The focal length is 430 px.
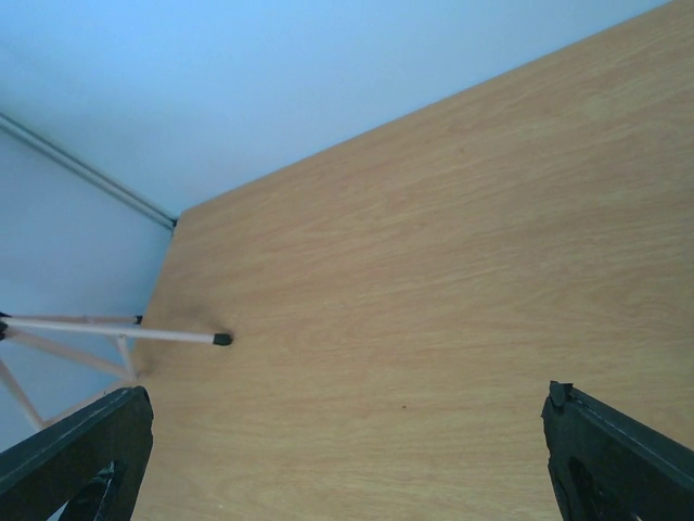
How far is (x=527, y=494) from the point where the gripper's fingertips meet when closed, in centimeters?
34.1

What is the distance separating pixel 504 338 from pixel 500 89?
359 mm

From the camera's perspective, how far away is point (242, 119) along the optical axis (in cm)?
74.1

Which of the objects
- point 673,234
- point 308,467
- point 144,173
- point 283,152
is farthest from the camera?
point 144,173

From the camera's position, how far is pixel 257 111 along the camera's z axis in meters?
0.722

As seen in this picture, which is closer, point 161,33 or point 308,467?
point 308,467

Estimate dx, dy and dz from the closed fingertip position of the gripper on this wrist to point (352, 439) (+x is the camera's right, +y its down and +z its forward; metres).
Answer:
(0.009, 0.167, 0.375)

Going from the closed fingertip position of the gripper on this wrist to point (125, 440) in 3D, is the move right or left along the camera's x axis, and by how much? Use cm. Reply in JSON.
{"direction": "left", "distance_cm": 4.4}

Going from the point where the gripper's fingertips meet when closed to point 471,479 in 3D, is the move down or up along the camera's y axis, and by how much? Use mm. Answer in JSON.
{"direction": "down", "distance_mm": 167}

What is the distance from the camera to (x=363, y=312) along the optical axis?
0.546 metres

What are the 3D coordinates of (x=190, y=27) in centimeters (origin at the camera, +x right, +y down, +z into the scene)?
(-21.8, -32.5, 59.8)

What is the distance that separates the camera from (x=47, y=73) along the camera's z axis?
70.0 cm

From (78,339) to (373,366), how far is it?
65.2cm

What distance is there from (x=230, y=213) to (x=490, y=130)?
530mm

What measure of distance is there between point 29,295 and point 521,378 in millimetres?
852

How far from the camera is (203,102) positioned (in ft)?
2.351

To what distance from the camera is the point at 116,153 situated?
864 mm

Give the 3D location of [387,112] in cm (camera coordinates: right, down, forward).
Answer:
(7.1, -23.5, 69.2)

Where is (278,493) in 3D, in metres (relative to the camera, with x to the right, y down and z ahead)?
(-0.077, 0.275, 0.494)

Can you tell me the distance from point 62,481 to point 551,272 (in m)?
0.441

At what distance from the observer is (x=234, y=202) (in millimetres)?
883

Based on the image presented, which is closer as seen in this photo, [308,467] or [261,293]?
[308,467]

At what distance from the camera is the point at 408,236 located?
56.2 centimetres

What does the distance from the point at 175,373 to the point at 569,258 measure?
2.058 feet

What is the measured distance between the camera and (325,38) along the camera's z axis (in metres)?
0.589

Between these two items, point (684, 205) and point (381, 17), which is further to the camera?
point (381, 17)

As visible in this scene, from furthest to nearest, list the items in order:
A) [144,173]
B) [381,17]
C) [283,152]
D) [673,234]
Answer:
[144,173], [283,152], [381,17], [673,234]
